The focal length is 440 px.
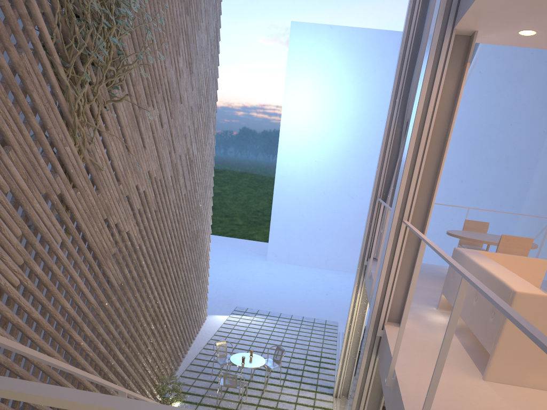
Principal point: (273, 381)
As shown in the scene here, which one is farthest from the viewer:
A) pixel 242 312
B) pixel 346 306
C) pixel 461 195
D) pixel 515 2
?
pixel 461 195

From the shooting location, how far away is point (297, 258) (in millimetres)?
10014

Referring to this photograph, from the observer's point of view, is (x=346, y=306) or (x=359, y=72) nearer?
(x=346, y=306)

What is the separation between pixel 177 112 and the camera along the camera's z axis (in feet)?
11.3

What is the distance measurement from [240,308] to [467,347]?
16.4ft

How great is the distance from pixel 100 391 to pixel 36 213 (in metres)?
1.27

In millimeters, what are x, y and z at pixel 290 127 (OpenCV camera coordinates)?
(352, -5164, 8919)

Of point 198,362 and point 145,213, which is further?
point 198,362

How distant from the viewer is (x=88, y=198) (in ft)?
6.91

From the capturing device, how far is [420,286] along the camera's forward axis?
3.01 meters

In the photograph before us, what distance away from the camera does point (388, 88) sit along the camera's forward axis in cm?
840

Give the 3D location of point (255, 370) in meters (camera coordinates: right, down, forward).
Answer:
(-0.19, -0.12, 4.78)

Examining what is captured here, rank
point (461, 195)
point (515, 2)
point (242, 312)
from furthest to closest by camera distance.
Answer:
point (461, 195) → point (242, 312) → point (515, 2)

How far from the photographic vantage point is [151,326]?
345 cm

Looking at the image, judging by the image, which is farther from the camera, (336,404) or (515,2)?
(336,404)

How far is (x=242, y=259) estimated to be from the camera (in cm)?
1000

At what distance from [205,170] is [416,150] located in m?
3.51

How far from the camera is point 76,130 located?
1.87m

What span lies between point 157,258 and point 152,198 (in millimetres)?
453

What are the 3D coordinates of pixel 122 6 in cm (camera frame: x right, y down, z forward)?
(-76, -189, 221)

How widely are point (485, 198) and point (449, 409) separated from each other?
9.22 meters

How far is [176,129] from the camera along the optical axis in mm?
3479

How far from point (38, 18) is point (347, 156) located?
27.8 feet
